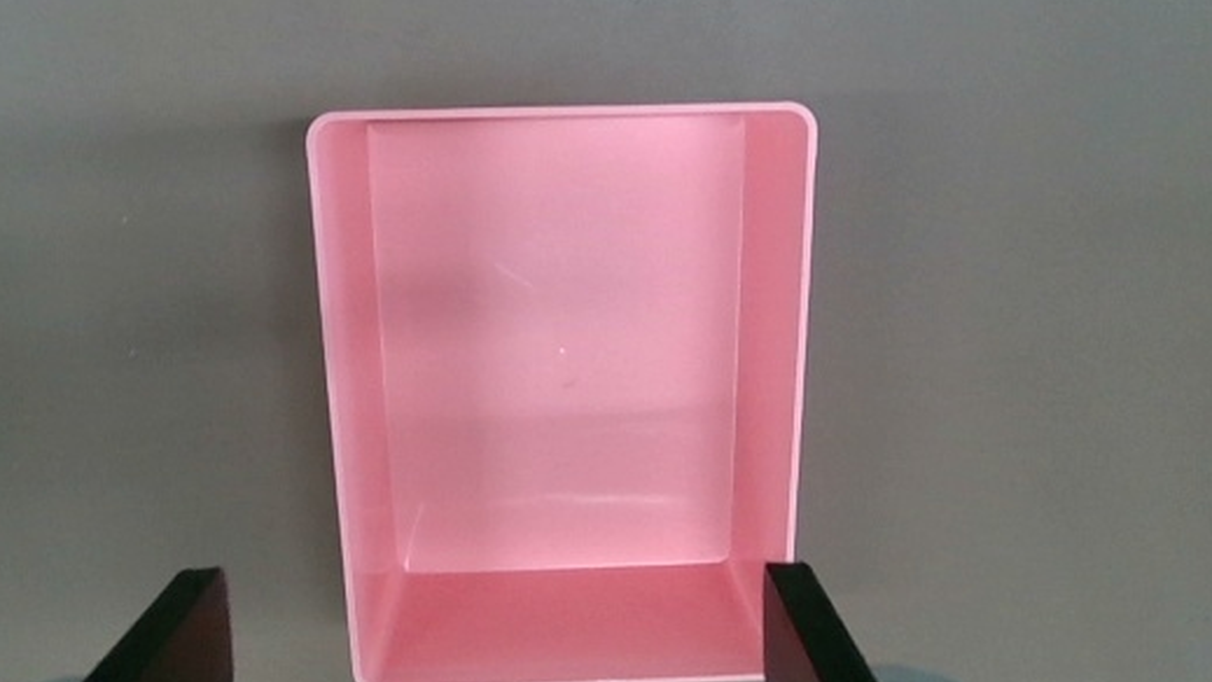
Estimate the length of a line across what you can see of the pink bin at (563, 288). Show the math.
Actual size ≈ 24.3 cm
Edge pixels: (331, 403), (800, 393)
Apparent size = √((800 - 331)² + (403 - 393)²) = 469 px
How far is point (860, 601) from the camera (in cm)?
60.7
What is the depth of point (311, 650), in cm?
60.4
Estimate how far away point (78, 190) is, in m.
0.524
